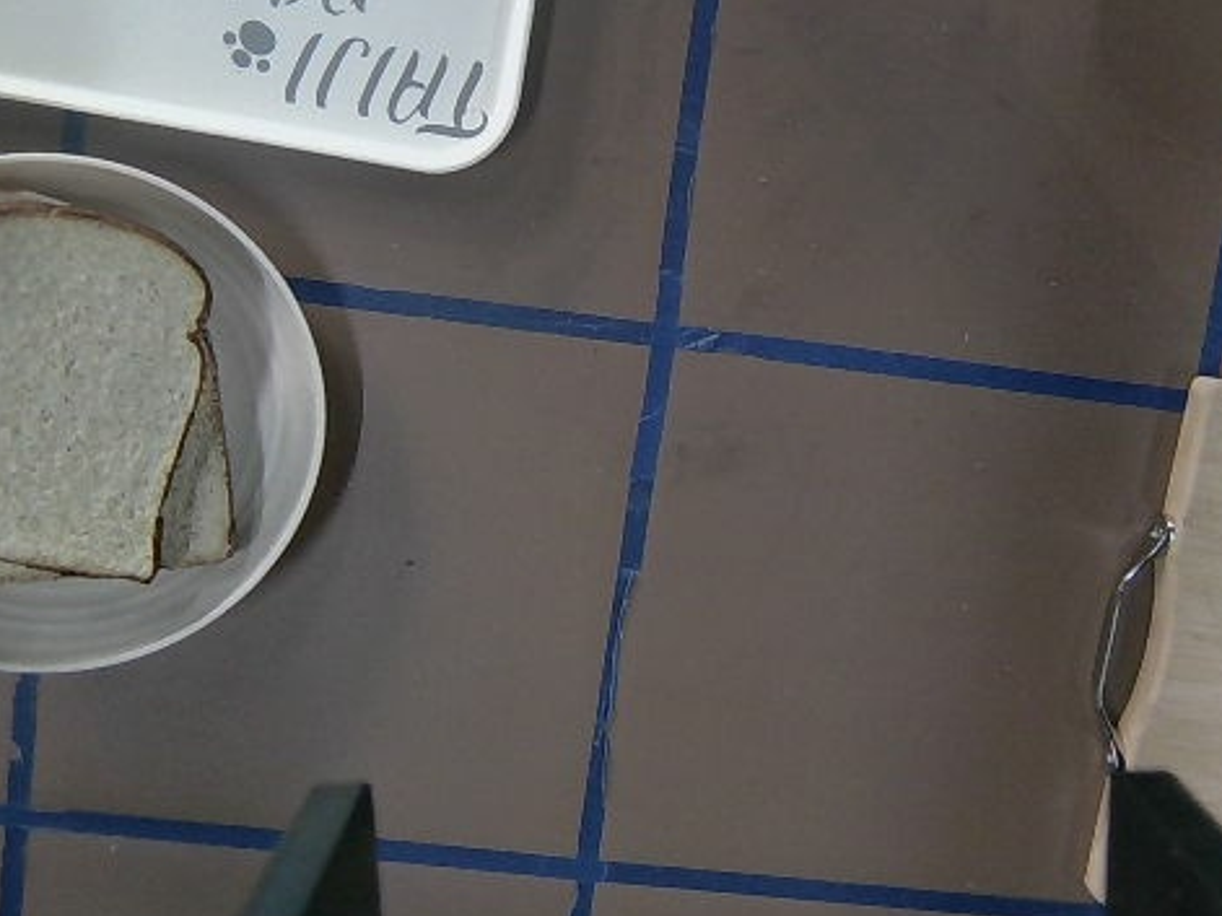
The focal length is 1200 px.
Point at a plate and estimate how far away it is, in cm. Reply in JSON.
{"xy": [58, 626], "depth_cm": 48.6}
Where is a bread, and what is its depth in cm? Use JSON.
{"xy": [29, 421], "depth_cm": 46.3}
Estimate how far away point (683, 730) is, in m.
0.53
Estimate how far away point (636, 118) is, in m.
0.49
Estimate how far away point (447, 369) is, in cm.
49.9
